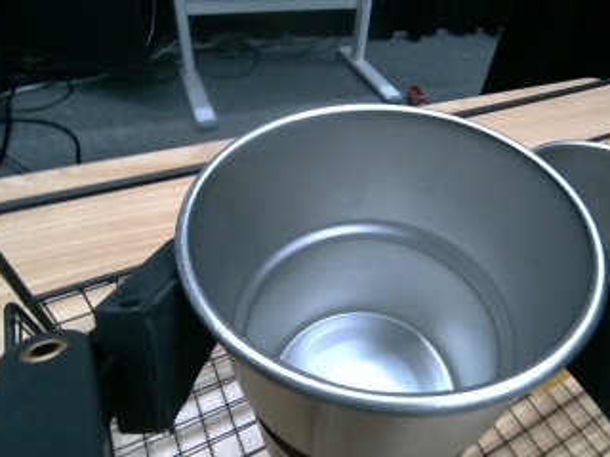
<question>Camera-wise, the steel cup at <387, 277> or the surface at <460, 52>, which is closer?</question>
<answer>Closer: the steel cup at <387, 277></answer>
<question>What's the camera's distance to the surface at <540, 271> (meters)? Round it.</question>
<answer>About 0.08 meters from the camera.</answer>
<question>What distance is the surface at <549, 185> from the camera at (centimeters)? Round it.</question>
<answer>Roughly 8 centimeters.</answer>
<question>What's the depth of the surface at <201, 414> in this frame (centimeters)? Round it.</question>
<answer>20 centimeters or so.</answer>
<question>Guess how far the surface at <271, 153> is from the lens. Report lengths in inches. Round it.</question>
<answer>It's 4 inches away.</answer>
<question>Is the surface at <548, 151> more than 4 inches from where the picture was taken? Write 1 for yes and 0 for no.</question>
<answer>1</answer>
